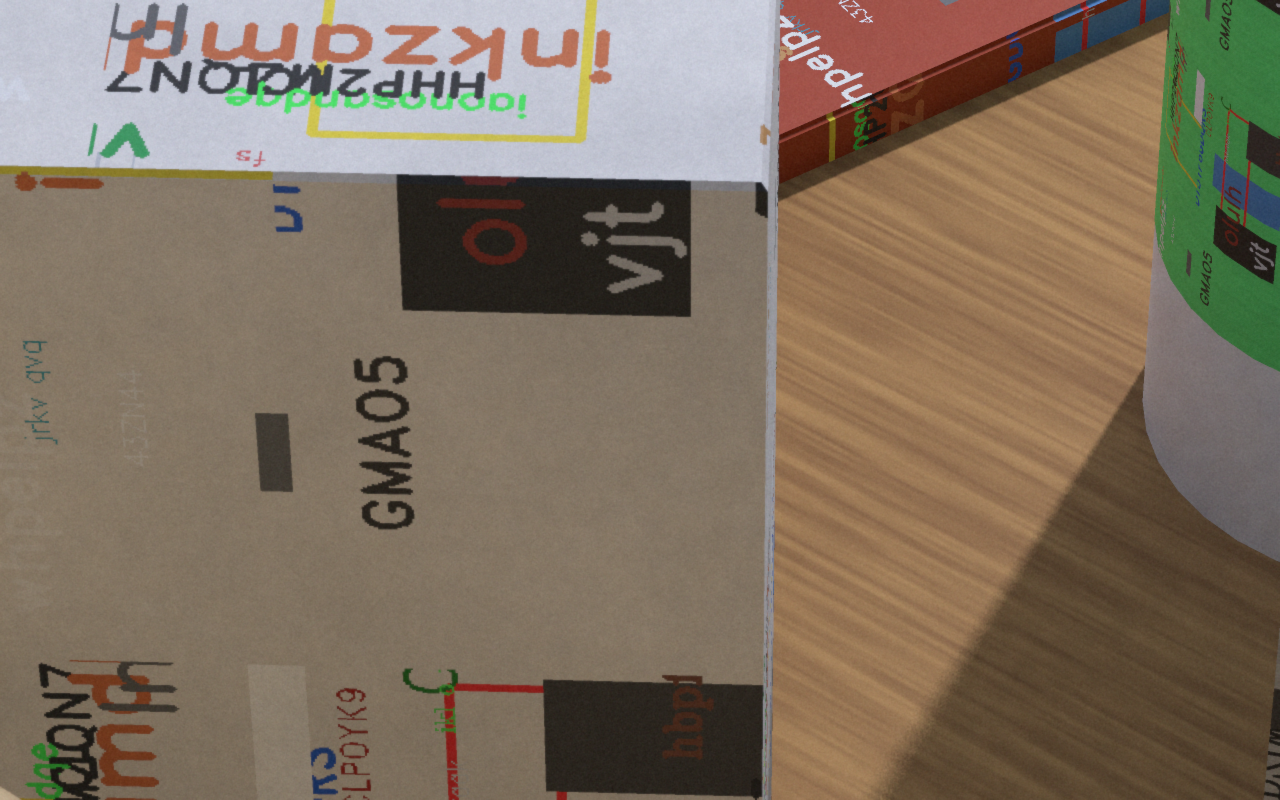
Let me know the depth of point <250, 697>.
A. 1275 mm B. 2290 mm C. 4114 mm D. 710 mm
D. 710 mm
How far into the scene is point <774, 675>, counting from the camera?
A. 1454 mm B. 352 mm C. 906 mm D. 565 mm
C. 906 mm
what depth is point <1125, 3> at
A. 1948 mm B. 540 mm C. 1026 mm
C. 1026 mm
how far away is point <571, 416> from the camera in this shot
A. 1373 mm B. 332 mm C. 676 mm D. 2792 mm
C. 676 mm
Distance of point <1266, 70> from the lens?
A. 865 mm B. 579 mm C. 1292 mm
A. 865 mm
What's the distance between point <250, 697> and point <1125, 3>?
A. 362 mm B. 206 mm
A. 362 mm
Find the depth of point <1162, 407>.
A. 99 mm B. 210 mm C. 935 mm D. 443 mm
C. 935 mm
